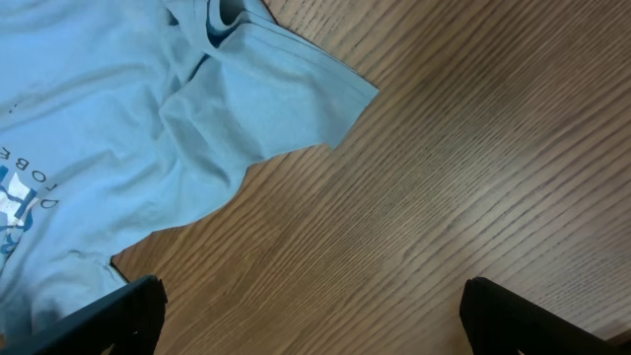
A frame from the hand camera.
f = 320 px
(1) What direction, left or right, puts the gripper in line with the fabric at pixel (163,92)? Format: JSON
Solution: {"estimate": "left"}
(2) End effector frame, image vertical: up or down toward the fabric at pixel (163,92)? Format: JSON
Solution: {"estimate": "up"}
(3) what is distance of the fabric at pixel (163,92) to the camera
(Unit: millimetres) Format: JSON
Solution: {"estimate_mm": 260}
